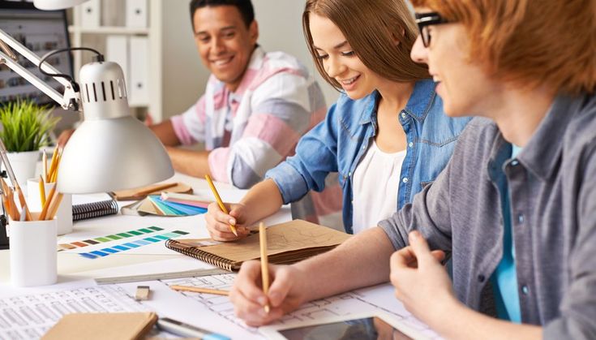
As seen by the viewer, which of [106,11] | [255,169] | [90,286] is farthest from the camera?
[106,11]

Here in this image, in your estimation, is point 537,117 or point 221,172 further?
point 221,172

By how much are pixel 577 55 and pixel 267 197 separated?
3.00 ft

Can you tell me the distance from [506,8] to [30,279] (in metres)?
0.86

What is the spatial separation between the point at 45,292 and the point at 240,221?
0.48 metres

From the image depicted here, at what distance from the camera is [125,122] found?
101 centimetres

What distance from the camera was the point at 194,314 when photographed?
1.11 m

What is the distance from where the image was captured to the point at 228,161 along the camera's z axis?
2.39 meters

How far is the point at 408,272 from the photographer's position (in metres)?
1.09

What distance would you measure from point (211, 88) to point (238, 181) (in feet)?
2.66

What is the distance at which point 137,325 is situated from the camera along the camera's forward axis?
3.37 feet

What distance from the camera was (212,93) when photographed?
3.01 m

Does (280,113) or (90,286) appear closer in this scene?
(90,286)

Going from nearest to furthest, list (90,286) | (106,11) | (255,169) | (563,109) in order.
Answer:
(563,109) → (90,286) → (255,169) → (106,11)

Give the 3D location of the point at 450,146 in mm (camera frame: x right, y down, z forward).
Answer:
(346, -53, 1688)

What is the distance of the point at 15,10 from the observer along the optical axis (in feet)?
8.38

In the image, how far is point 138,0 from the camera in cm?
360

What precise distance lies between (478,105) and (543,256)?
23 cm

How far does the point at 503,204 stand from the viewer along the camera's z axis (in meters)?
1.12

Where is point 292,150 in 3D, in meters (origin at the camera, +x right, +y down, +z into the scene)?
(-0.02, -0.07, 2.68)

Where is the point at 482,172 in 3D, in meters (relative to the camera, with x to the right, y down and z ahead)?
(0.29, 0.00, 1.15)

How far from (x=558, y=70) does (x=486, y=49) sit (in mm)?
98
